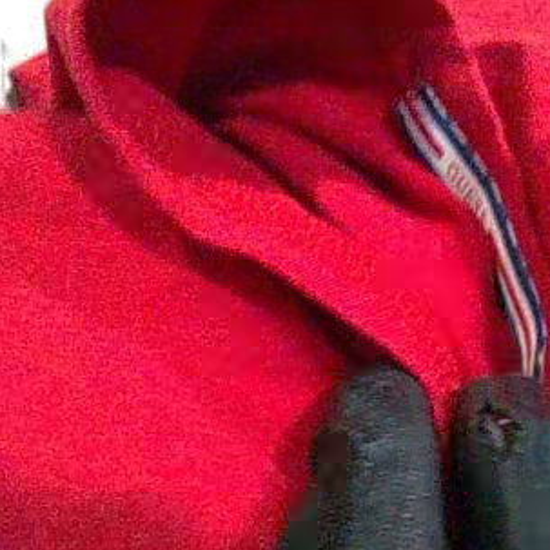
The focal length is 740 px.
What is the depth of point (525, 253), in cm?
11.5
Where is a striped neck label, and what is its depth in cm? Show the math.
Position in the image: (476, 204)
Edge pixels: (417, 87), (546, 355)
Size in pixels = sqrt((546 - 417)**2 + (355 - 87)**2) = 297 px
Real size ~ 4.9 cm
Depth = focal length * real size / size in pixels = 740 * 4.9 / 297 = 12.2 cm
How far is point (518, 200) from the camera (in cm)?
11.6
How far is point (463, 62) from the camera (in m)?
0.118
